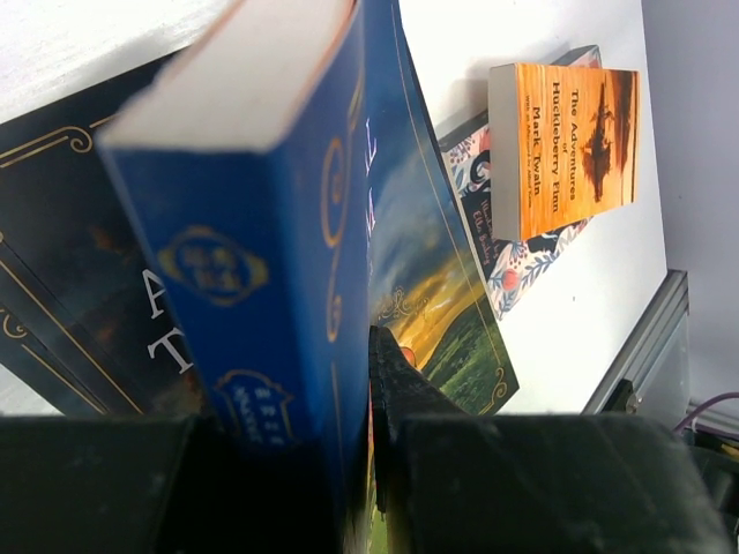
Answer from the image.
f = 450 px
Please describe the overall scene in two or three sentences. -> Several books with illustrated covers lie on a white surface, some of them overlapping. A thick blue volume with gold decoration rises close to the camera, above the dark gripper at the bottom of the view. At the right, beyond the white surface, there is a grey area and a purple cable.
From where the camera stands, is the blue book at (267, 231) or pixel (465, 40) closer? -> the blue book at (267, 231)
How far into the scene is pixel (663, 121), counting from the camera? -> 519 mm
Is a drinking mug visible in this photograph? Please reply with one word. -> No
How much farther from the camera is pixel (686, 365) than pixel (119, 28)? -> 555 mm
Determine whether pixel (491, 30) is positioned at a distance of less than 220 mm from the camera. -> no
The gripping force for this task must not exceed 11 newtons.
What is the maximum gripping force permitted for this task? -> The maximum permitted gripping force is 11 newtons.
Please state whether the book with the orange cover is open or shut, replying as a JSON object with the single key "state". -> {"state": "shut"}
